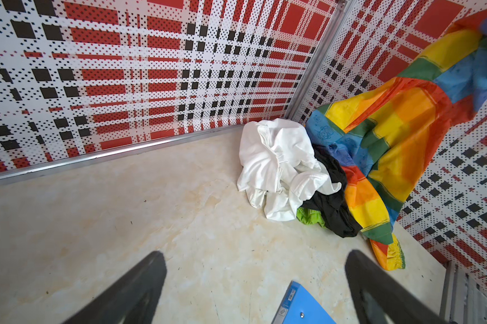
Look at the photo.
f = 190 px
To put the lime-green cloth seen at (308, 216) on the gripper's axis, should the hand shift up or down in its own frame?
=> You'd move down.
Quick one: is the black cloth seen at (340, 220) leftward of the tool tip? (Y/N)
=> N
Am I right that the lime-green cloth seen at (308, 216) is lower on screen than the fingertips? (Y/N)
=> N.
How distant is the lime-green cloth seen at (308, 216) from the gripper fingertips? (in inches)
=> approx 17.1 inches
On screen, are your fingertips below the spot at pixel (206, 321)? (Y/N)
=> N.
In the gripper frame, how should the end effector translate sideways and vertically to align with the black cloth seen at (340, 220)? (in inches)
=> Shift 8.3 inches to the right and 9.9 inches down.
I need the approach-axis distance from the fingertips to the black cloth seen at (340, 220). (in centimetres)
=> Still 27.7 centimetres.
